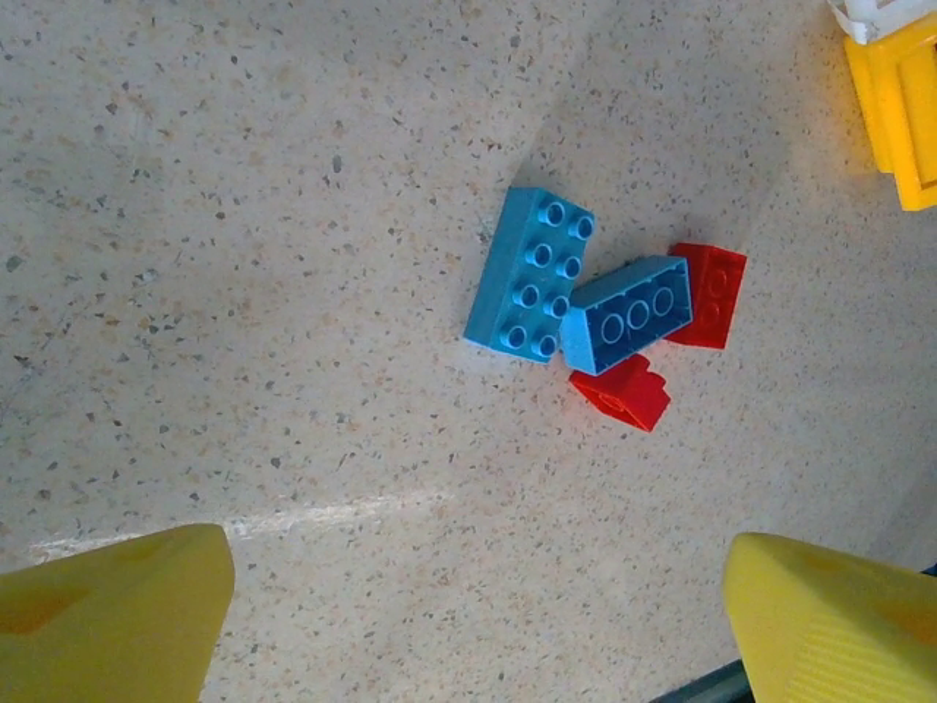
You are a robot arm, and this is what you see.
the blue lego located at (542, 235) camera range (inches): 9
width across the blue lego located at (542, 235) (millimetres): 35
